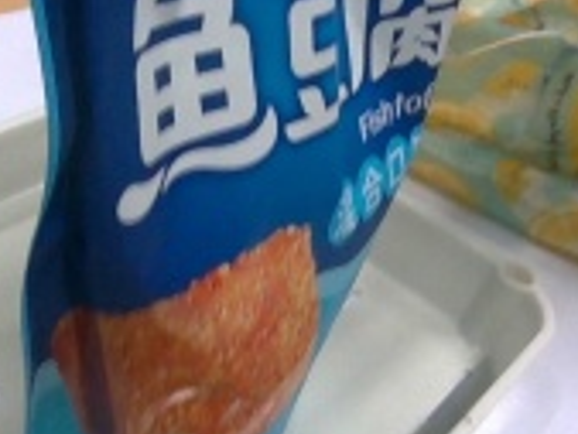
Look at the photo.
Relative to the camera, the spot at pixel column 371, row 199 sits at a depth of 0.199 meters.
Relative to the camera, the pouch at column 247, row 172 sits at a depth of 0.154 meters.
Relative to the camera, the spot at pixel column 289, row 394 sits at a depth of 0.207 meters.
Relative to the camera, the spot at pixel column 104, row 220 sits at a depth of 0.134 meters.
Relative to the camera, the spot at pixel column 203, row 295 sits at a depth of 0.156 meters.
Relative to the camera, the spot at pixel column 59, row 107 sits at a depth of 0.121 meters.
